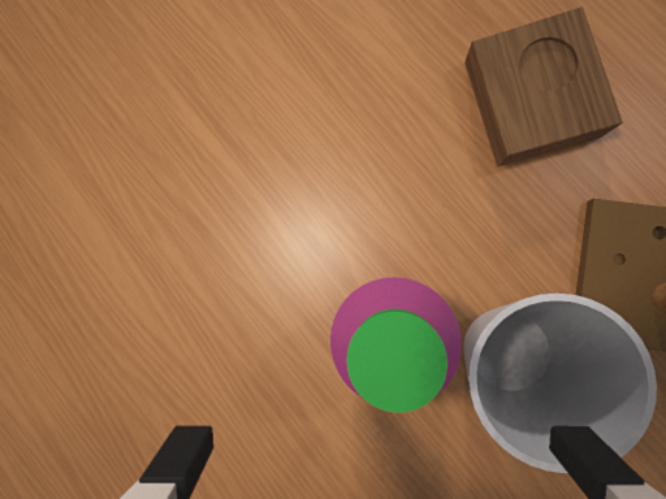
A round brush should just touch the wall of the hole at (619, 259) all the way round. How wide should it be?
Around 0.7 cm
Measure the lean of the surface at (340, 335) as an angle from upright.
Around 26°
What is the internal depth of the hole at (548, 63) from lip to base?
Around 0.3 cm
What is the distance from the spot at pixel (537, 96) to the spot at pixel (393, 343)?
Around 18.2 cm
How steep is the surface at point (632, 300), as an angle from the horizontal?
Around 0°
